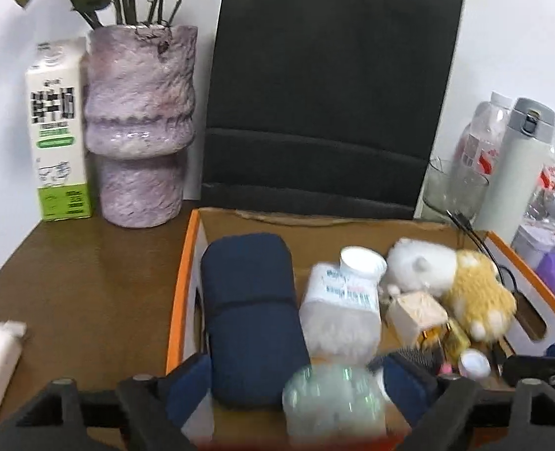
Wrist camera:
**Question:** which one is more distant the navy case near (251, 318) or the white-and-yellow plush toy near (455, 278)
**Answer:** the white-and-yellow plush toy

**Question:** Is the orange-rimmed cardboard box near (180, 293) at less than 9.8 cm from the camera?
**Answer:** no

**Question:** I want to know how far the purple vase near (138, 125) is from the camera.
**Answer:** 36 cm

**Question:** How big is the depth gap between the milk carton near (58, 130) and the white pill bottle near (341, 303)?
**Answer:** 10 cm

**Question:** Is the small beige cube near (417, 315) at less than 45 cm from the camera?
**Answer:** yes

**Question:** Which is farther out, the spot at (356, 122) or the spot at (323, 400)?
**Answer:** the spot at (356, 122)

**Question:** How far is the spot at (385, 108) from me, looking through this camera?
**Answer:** 38 cm

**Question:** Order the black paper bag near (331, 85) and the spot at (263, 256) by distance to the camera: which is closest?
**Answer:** the spot at (263, 256)

